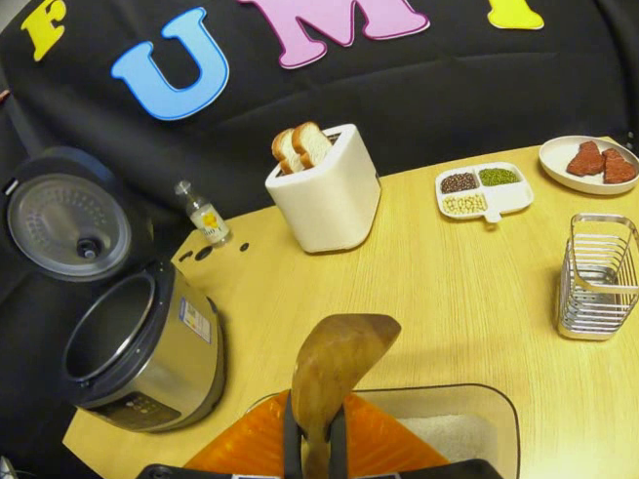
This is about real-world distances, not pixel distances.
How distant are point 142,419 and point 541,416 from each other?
0.414 m

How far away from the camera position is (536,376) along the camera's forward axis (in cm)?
21.1

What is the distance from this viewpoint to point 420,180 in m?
0.587

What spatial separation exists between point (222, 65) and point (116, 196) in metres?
0.474

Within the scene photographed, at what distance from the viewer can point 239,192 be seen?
826 millimetres

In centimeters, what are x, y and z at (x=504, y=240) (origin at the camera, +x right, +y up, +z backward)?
(25.1, 0.2, -36.9)

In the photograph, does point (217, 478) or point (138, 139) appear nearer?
point (217, 478)

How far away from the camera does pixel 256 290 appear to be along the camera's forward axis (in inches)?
20.33

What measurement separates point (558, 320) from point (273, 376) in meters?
0.333

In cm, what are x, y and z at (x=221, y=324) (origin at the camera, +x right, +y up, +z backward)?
(-16.0, -15.7, -47.6)

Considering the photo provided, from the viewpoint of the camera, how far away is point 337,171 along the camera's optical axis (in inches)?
17.05

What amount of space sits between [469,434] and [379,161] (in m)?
0.669

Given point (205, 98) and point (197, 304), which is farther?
point (205, 98)

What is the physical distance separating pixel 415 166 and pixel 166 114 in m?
0.648

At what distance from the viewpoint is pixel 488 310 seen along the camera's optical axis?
30.0 cm

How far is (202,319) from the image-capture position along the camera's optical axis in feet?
1.201

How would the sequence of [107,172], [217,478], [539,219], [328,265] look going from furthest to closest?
[328,265], [539,219], [107,172], [217,478]

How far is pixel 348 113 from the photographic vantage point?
653 millimetres

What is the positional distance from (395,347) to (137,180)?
879mm

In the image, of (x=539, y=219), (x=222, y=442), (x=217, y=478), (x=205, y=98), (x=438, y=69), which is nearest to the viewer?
(x=217, y=478)

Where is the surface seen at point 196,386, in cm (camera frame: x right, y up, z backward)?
(-13.9, -18.8, -29.7)

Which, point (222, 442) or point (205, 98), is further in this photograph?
point (205, 98)

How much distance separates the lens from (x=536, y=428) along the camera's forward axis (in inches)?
6.66
